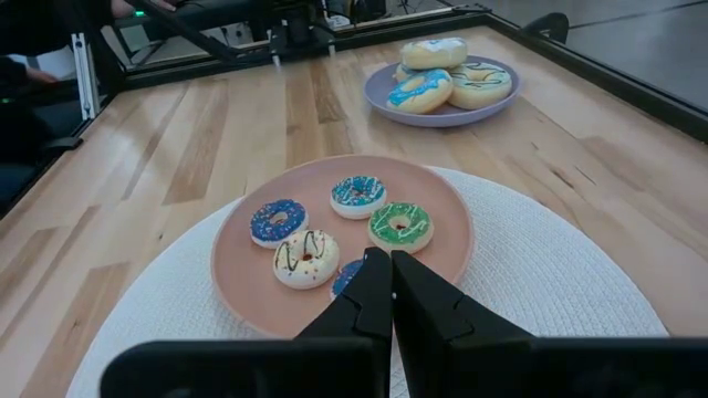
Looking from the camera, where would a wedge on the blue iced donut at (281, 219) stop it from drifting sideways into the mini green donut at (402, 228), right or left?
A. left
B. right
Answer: B
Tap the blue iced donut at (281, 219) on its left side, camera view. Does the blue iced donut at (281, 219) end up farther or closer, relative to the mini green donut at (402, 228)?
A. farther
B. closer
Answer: B
